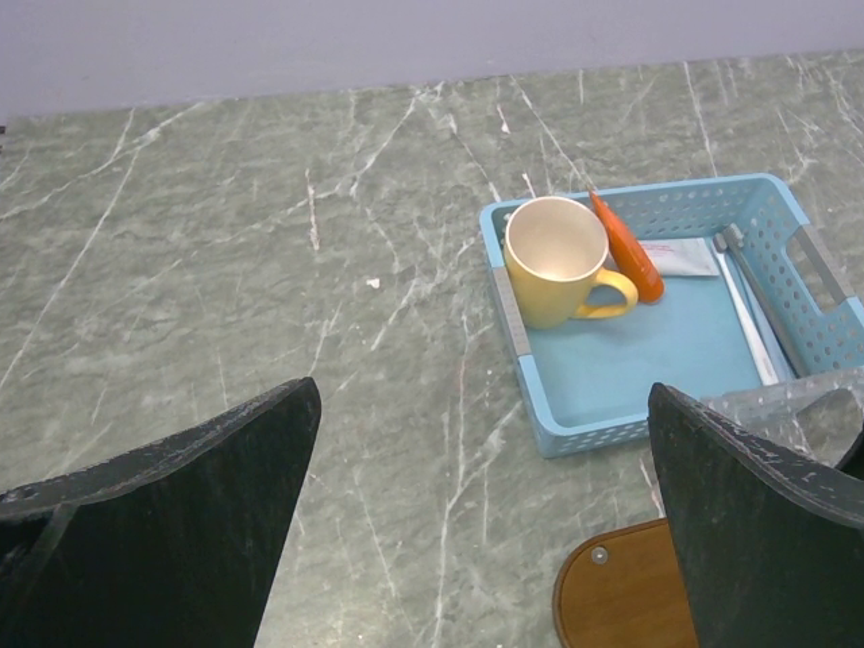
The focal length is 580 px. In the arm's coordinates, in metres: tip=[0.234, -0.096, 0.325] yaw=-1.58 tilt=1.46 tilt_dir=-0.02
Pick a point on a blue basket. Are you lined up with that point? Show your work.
Blue basket: pixel (587, 363)
Spot straight below the gripper: (433, 588)
Offset right in the picture ~ 0.120 m
Offset up in the picture ~ 0.187 m
Picture right, in the arm's axes = (cos(yaw), sin(yaw)) = (cos(-1.58), sin(-1.58)) = (-0.009, -1.000)
Picture up, in the arm's axes = (-sin(yaw), cos(yaw)) = (1.000, -0.009)
Move = offset right * picture right + offset up * picture up = 0.120 * (-0.009, -1.000) + 0.187 * (1.000, -0.009) = (0.186, -0.122) m
New position = tip + move = (0.234, -0.096) + (0.186, -0.122) = (0.420, -0.218) m
Distance to move = sqrt(0.186**2 + (-0.122)**2) = 0.222 m
Lined up (within 0.02 m)? 0.222 >= 0.02, so no
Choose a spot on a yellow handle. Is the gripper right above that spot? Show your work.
Yellow handle: pixel (608, 277)
Spot straight below the gripper: (433, 588)
Offset right in the picture ~ 0.113 m
Offset up in the picture ~ 0.211 m
Picture right, in the arm's axes = (cos(yaw), sin(yaw)) = (cos(-1.58), sin(-1.58)) = (-0.009, -1.000)
Picture up, in the arm's axes = (-sin(yaw), cos(yaw)) = (1.000, -0.009)
Move = offset right * picture right + offset up * picture up = 0.113 * (-0.009, -1.000) + 0.211 * (1.000, -0.009) = (0.210, -0.115) m
New position = tip + move = (0.234, -0.096) + (0.210, -0.115) = (0.444, -0.211) m
Distance to move = sqrt(0.210**2 + (-0.115)**2) = 0.239 m
Lined up (within 0.02 m)? 0.239 >= 0.02, so no
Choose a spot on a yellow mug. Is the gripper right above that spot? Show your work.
Yellow mug: pixel (555, 249)
Spot straight below the gripper: (433, 588)
Offset right in the picture ~ 0.076 m
Offset up in the picture ~ 0.244 m
Picture right, in the arm's axes = (cos(yaw), sin(yaw)) = (cos(-1.58), sin(-1.58)) = (-0.009, -1.000)
Picture up, in the arm's axes = (-sin(yaw), cos(yaw)) = (1.000, -0.009)
Move = offset right * picture right + offset up * picture up = 0.076 * (-0.009, -1.000) + 0.244 * (1.000, -0.009) = (0.243, -0.078) m
New position = tip + move = (0.234, -0.096) + (0.243, -0.078) = (0.477, -0.174) m
Distance to move = sqrt(0.243**2 + (-0.078)**2) = 0.255 m
Lined up (within 0.02 m)? 0.255 >= 0.02, so no
